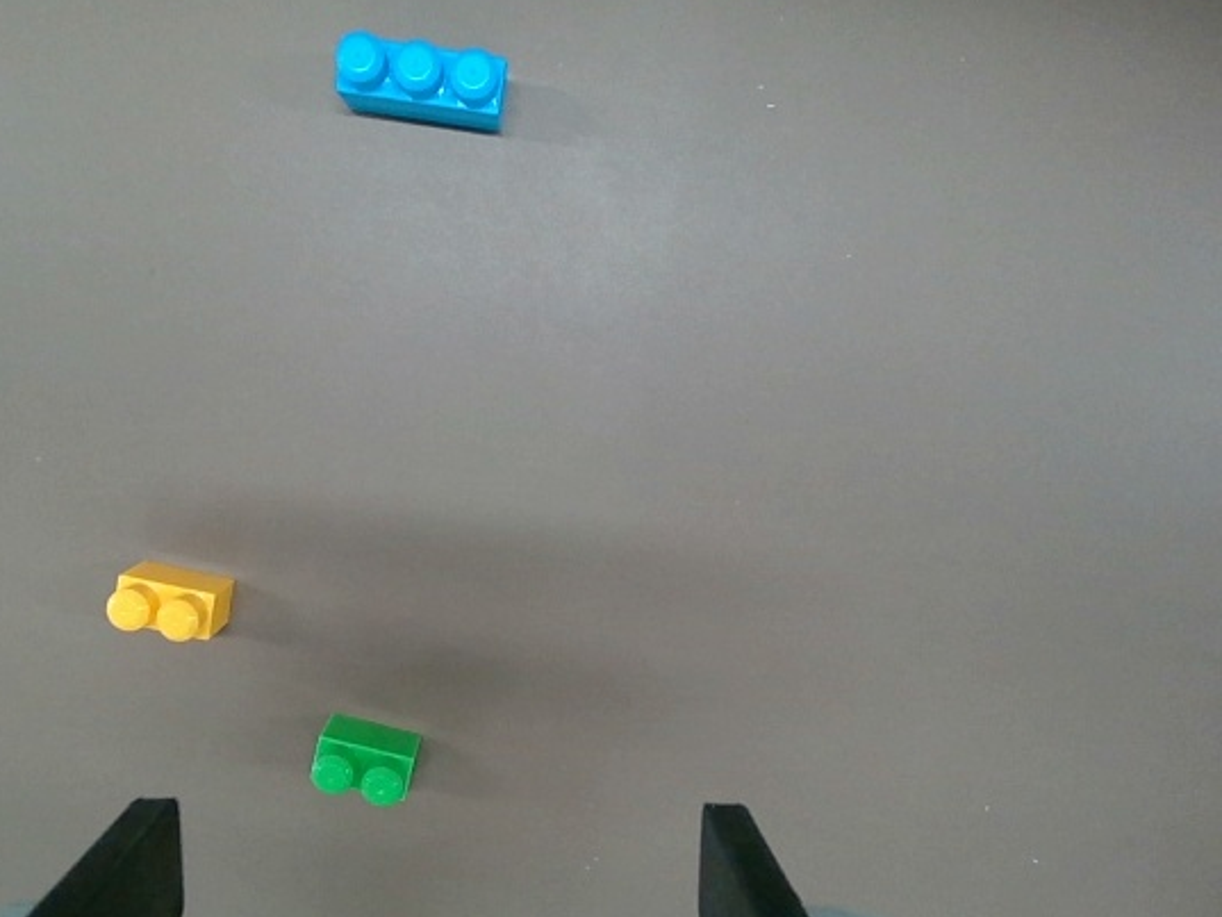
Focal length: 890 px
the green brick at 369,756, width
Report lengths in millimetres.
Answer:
~64 millimetres
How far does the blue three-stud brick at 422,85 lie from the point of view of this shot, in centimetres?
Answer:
~49 centimetres
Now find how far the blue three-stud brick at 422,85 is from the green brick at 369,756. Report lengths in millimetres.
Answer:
~403 millimetres
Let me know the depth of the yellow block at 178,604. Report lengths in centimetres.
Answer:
~54 centimetres
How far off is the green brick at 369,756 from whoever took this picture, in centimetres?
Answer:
~56 centimetres
